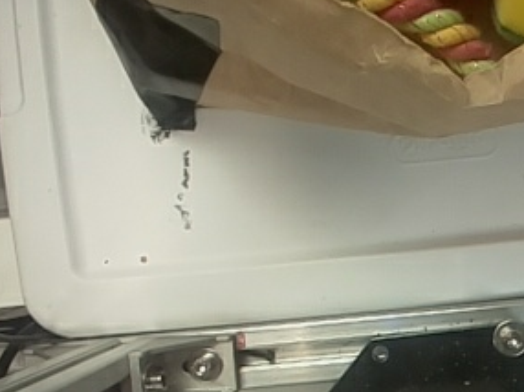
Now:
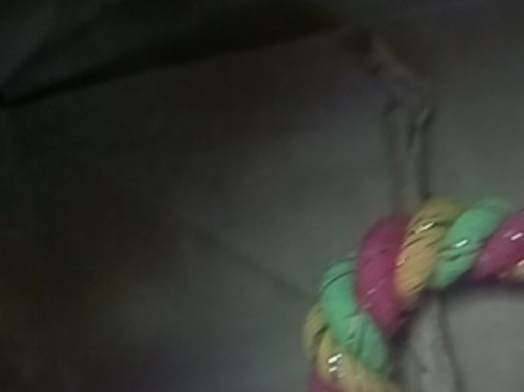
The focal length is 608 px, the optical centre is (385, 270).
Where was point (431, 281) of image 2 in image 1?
out of view
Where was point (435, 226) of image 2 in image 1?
out of view
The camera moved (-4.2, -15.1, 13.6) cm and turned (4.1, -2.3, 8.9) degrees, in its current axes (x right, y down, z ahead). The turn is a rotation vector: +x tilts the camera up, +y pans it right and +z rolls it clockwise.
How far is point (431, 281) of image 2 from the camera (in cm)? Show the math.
Match in image 1: out of view, so can't triangulate
Depth ≈ 12.8 cm
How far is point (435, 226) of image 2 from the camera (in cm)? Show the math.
Match in image 1: out of view, so can't triangulate
Depth ≈ 12.7 cm
